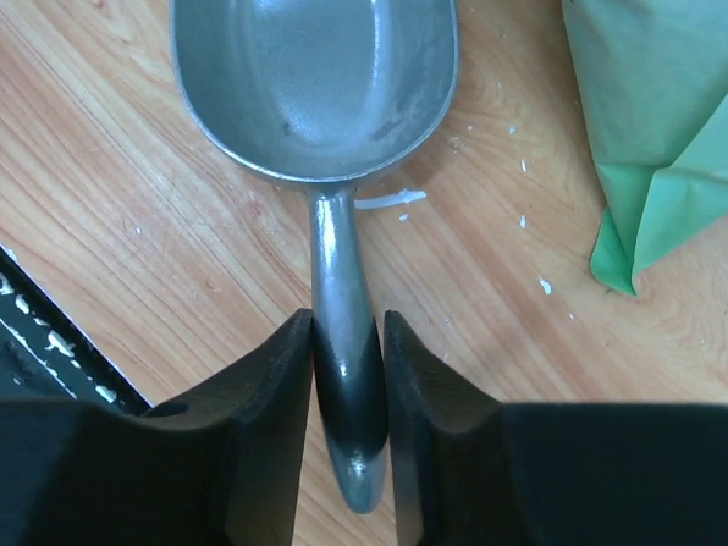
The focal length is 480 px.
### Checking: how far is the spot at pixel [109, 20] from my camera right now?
6.4 inches

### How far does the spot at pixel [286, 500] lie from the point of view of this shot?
3.8 inches

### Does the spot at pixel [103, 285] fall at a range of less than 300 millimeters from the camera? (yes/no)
yes

